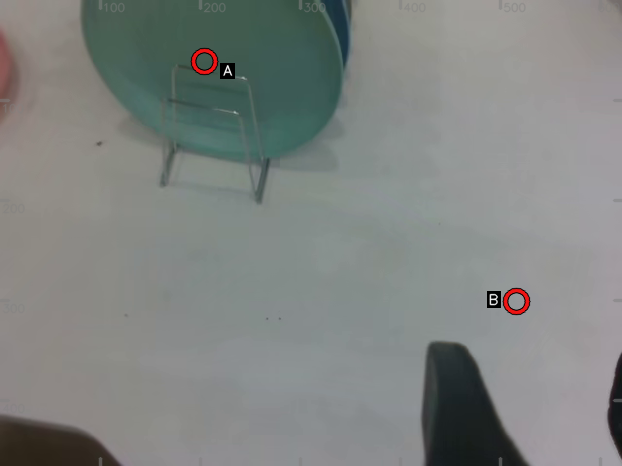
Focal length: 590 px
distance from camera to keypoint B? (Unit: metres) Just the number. 0.478
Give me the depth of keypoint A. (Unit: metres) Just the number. 0.460
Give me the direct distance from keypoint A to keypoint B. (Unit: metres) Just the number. 0.311
